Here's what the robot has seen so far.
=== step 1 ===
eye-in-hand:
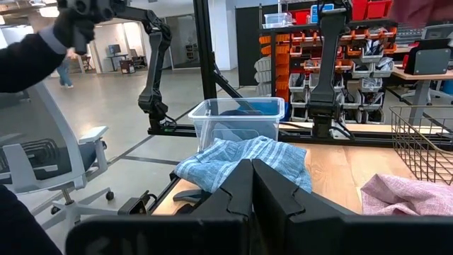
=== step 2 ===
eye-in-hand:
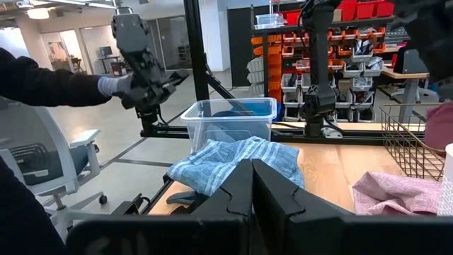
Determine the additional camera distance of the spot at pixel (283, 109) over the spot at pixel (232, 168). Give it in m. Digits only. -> 1.97
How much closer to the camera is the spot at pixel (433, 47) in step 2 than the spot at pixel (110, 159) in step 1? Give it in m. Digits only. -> 2.13
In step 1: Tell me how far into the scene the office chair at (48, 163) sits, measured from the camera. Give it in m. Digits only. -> 1.23
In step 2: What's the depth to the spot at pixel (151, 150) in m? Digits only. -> 2.72
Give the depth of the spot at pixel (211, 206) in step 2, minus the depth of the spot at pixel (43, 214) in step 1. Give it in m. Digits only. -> -1.64
